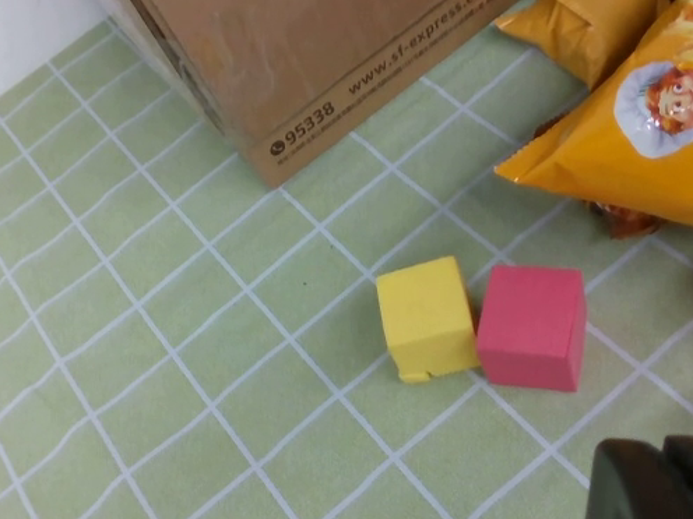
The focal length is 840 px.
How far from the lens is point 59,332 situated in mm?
442

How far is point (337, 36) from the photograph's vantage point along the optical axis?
0.397 m

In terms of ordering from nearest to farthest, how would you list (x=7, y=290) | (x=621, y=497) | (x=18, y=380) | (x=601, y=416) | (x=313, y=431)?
(x=621, y=497) → (x=601, y=416) → (x=313, y=431) → (x=18, y=380) → (x=7, y=290)

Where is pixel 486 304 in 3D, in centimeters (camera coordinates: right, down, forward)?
(5.5, 1.8, 33.5)

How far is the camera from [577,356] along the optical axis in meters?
0.335

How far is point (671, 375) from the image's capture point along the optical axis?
1.097 ft

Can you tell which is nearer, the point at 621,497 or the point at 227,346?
the point at 621,497

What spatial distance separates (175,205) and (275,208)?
0.205 feet

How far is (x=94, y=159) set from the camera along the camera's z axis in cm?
50.8

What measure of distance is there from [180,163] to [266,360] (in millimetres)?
148

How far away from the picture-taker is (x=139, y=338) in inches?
16.70

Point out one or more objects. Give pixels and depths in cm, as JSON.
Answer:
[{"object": "yellow cube", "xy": [426, 318], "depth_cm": 34.0}]

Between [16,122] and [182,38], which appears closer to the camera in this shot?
[182,38]

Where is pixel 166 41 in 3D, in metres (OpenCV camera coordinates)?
(-0.076, -0.092, 0.358)

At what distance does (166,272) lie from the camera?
0.442m

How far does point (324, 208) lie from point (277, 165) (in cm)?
3.3

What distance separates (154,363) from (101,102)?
20.3 centimetres

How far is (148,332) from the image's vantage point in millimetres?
425
